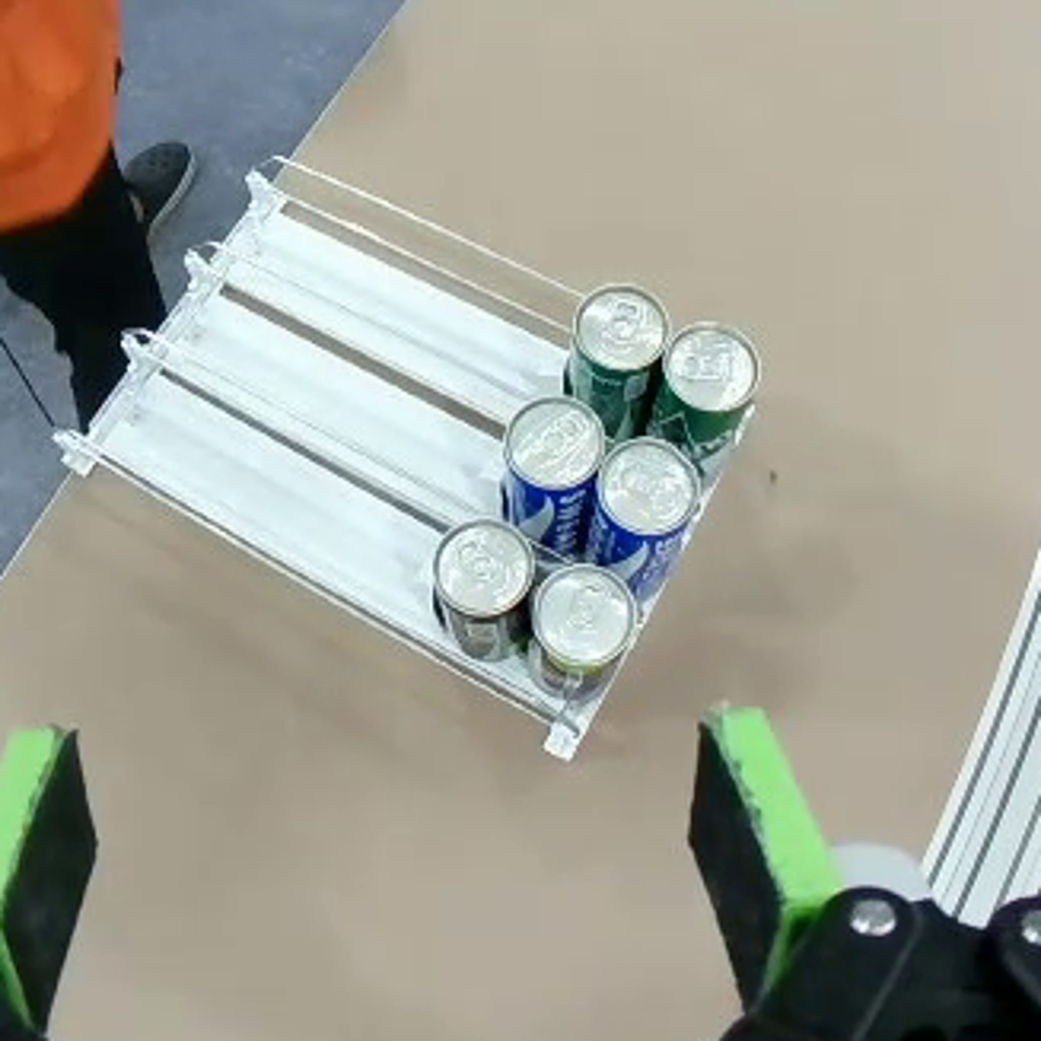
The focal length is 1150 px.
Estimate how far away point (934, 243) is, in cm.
76.4
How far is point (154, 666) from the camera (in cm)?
68.7
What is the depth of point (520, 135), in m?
0.83
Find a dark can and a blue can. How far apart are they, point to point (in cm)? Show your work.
Dark can: pixel (619, 329), depth ≈ 59.8 cm
Blue can: pixel (647, 501), depth ≈ 55.9 cm
Difference in the image plane ≈ 8.8 cm
Depth difference = 59.8 − 55.9 = 3.9 cm
Straight-line distance = √(difference in the image plane² + depth difference²) = √(8.8² + 3.9²) = 9.6 cm
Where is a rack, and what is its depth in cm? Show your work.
Location: (319, 399)
Edges: (319, 590), (512, 263)
Size in pixels = √((512 − 319)² + (590 − 263)²) = 380 px
Actual size ≈ 25.9 cm
Distance = focal length × actual size / size in pixels = 1150 × 25.9 / 380 = 78.4 cm
